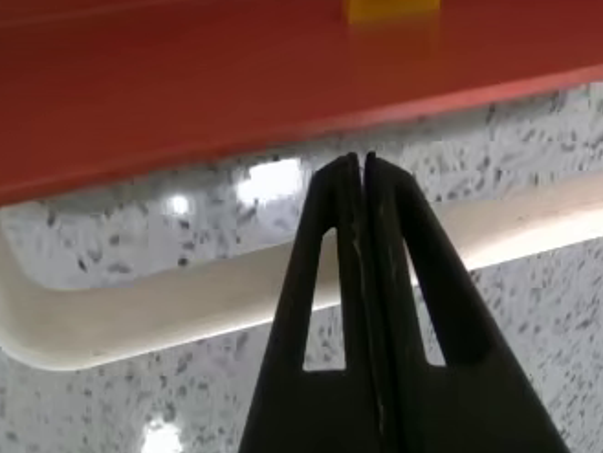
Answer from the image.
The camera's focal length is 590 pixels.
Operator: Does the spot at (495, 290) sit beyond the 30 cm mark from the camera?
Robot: no
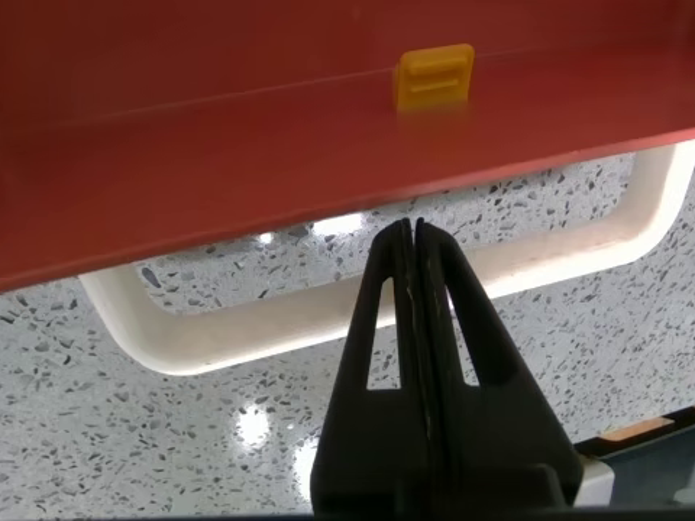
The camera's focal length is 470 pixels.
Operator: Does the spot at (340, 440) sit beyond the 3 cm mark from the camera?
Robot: yes
